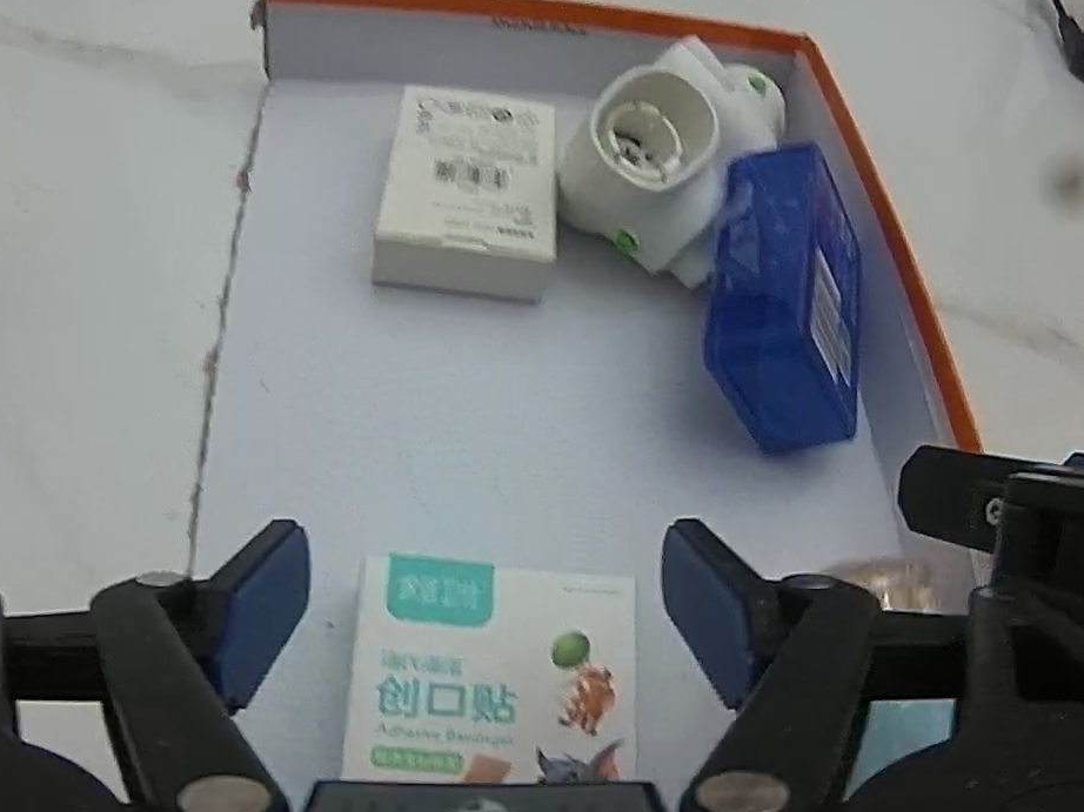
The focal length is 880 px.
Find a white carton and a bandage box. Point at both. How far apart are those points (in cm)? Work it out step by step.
White carton: at (469, 188), depth ≈ 28.3 cm
Bandage box: at (492, 675), depth ≈ 19.2 cm
Offset across the image ≈ 12.7 cm
Depth offset = 28.3 - 19.2 = 9.1 cm
Straight-line distance = √(offset across the image² + depth offset²) = √(12.7² + 9.1²) = 15.6 cm
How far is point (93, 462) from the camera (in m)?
0.240
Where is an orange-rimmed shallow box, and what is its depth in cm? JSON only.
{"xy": [868, 195], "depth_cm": 29.3}
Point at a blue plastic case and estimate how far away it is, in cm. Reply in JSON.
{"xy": [787, 299], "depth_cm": 23.2}
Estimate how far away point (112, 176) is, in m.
0.304
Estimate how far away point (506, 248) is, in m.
0.272
